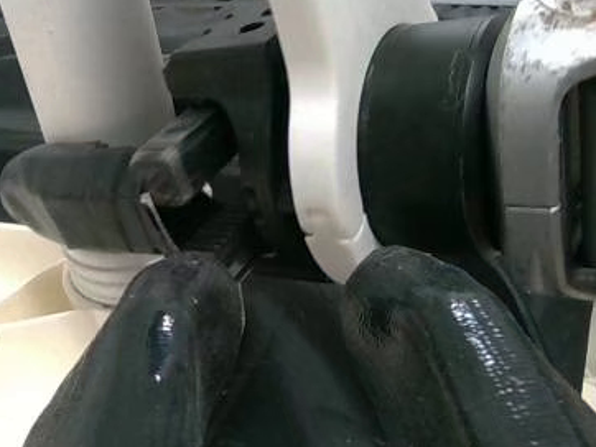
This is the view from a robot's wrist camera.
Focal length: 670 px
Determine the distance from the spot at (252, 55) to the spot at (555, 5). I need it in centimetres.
approximately 5.0 centimetres
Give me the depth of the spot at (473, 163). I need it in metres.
approximately 0.112 metres
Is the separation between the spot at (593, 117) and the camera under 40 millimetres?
no
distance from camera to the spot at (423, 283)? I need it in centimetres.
approximately 7.9 centimetres
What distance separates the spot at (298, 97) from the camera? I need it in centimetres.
approximately 11.8 centimetres
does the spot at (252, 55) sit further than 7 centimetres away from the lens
yes
